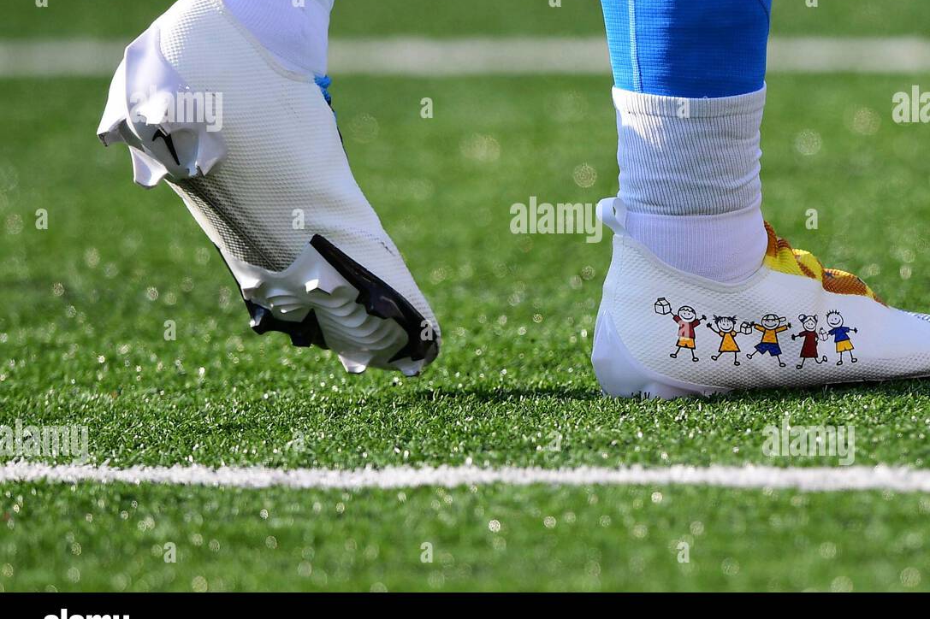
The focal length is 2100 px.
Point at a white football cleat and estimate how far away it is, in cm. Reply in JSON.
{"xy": [267, 181], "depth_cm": 149.6}
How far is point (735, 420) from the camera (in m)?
1.487
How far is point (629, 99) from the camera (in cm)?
153.9
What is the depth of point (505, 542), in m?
1.305
